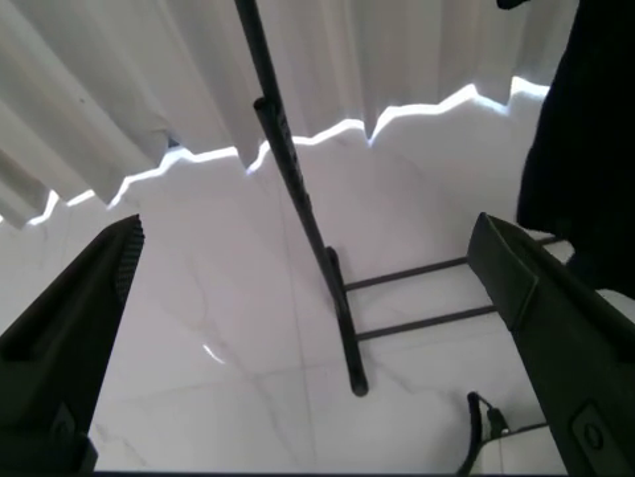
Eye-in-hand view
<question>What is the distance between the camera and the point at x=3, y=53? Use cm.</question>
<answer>About 101.1 cm.</answer>
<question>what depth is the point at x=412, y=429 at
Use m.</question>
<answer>About 0.974 m.</answer>
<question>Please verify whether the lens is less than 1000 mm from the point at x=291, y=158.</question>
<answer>Yes.</answer>
